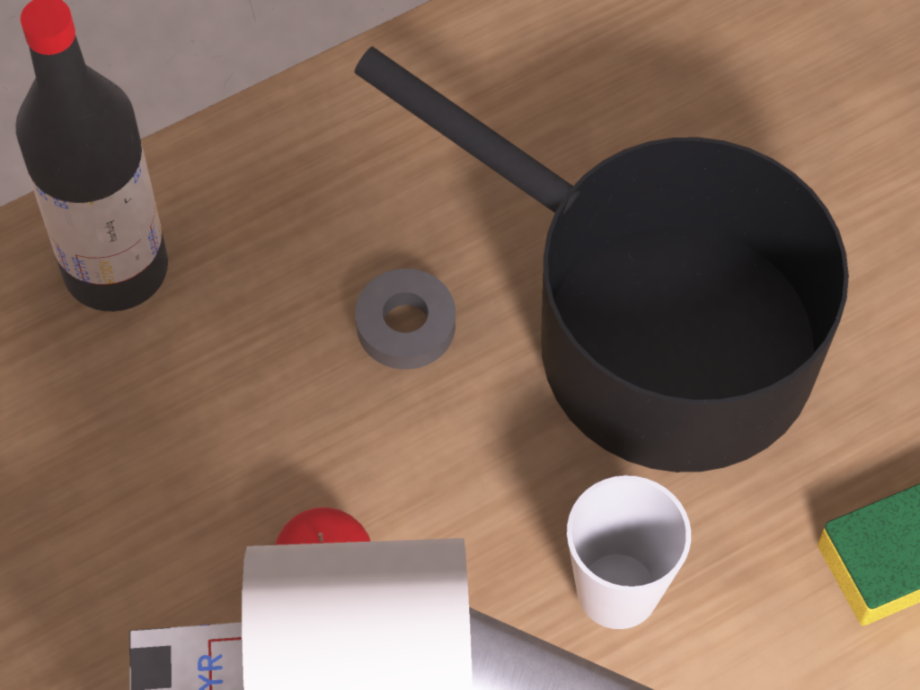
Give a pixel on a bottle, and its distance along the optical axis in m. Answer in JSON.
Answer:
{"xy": [88, 170], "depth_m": 1.375}

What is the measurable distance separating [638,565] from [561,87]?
0.385 metres

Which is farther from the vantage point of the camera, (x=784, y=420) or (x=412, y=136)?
(x=412, y=136)

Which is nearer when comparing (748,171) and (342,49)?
(748,171)

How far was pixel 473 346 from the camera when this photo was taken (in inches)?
60.21

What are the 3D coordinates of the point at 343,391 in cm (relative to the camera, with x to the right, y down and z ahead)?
(-8.1, 3.2, 151.3)

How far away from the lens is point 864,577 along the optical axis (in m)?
1.412

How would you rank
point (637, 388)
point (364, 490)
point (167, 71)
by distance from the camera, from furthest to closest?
point (167, 71)
point (364, 490)
point (637, 388)

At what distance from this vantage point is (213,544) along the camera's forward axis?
1461mm

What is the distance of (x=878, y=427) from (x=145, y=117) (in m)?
1.151

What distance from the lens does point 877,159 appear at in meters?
1.601

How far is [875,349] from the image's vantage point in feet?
5.020

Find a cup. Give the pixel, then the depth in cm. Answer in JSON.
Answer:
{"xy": [625, 548], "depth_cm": 144.7}

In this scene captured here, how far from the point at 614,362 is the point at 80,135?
40.6 cm

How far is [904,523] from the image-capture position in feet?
4.690

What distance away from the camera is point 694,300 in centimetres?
154.2

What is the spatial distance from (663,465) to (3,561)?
1.469ft

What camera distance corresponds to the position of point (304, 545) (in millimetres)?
900

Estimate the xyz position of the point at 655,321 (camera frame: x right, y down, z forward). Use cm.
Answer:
(13.8, -1.7, 153.5)
